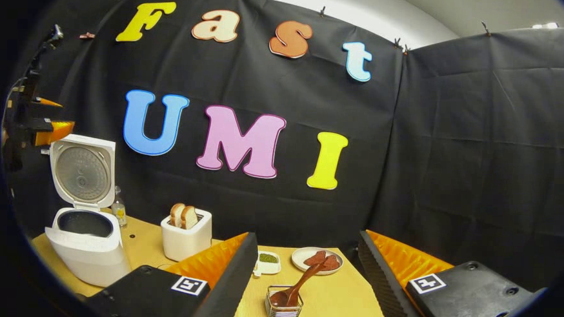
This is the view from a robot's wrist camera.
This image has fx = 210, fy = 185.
1. Which is farther out, the spot at pixel column 372, row 110 or the spot at pixel column 197, row 210?
The spot at pixel column 372, row 110.
2. Which is the more distant of the spot at pixel column 202, row 235 and the spot at pixel column 401, row 162?
The spot at pixel column 401, row 162.
3. Work out how far the spot at pixel column 151, row 75 is from the camera's viewpoint. Measure in mm. A rough figure will do. Don't use digits.
Seven hundred sixty-three millimetres.
4. Which is nearer to us in this shot, the spot at pixel column 290, row 26 or the spot at pixel column 410, row 75?
The spot at pixel column 290, row 26.
5. Straight-line distance, the spot at pixel column 197, row 210 to the spot at pixel column 372, row 110 (mm)? A rough figure will do. Don't use digits.
One thousand millimetres.
